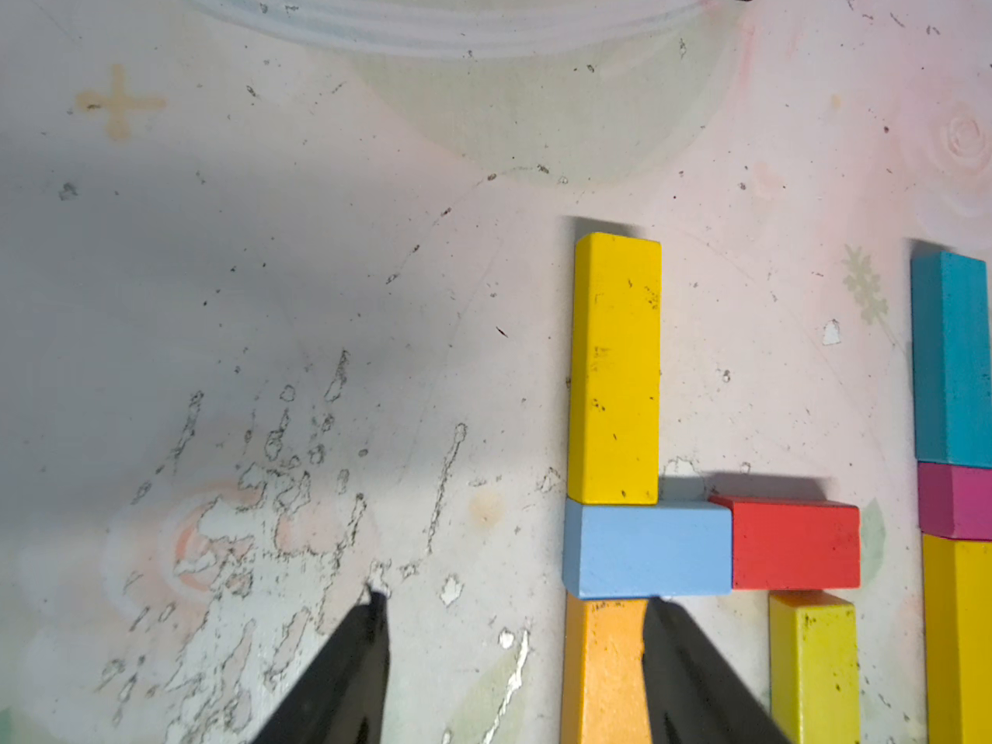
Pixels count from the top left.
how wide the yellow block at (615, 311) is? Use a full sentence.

The yellow block at (615, 311) is approximately 3.2 centimeters in width.

